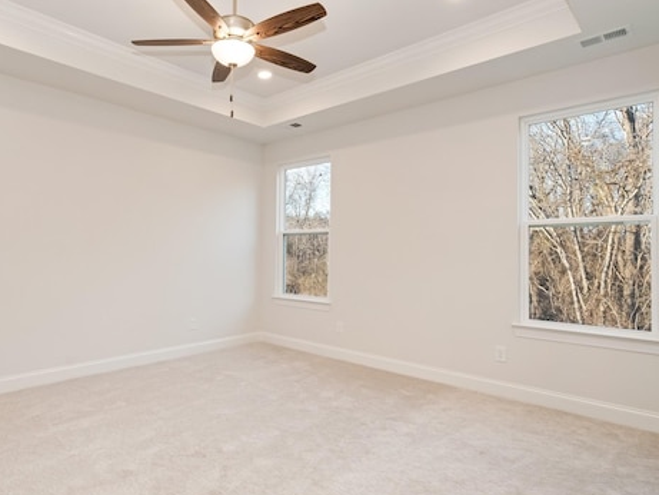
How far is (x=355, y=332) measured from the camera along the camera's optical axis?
16.1ft

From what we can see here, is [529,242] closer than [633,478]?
No

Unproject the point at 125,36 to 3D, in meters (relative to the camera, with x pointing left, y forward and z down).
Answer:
(1.74, 3.50, -1.79)

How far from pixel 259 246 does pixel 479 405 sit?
336cm

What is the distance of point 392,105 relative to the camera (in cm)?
443

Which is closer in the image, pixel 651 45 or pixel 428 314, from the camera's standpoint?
pixel 651 45

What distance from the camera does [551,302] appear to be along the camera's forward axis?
3.75 metres

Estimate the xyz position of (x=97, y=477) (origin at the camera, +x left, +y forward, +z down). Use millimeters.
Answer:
(1230, 2287, 1211)

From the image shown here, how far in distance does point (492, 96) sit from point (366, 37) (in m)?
1.25

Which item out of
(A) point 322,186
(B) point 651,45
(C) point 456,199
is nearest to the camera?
(B) point 651,45

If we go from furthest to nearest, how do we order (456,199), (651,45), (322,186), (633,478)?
(322,186)
(456,199)
(651,45)
(633,478)

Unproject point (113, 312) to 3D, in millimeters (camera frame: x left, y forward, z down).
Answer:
(2199, 4319, 658)

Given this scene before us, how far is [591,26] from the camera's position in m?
2.98

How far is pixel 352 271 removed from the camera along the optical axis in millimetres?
4947

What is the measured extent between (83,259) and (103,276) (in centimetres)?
26

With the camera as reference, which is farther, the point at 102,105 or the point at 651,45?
the point at 102,105

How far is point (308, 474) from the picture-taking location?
2.45 metres

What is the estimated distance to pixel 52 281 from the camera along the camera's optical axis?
12.7 feet

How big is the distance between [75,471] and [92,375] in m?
1.96

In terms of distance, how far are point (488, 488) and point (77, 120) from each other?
14.4ft

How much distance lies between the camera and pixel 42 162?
3768mm

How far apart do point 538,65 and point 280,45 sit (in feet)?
6.84

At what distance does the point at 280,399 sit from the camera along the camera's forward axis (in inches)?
141
